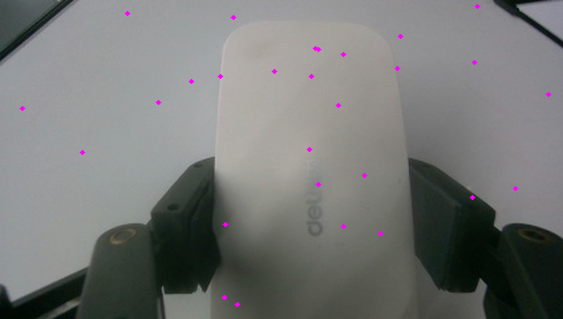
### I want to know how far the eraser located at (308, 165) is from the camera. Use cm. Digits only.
8.9

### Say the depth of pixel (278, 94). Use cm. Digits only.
9.5

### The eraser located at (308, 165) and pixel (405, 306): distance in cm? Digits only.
4.8

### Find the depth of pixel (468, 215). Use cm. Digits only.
6.7

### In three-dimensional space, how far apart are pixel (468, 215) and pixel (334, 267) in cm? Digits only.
3.7

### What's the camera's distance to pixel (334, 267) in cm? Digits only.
8.2

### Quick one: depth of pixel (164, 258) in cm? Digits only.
7.0

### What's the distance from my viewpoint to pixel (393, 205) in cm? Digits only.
8.7

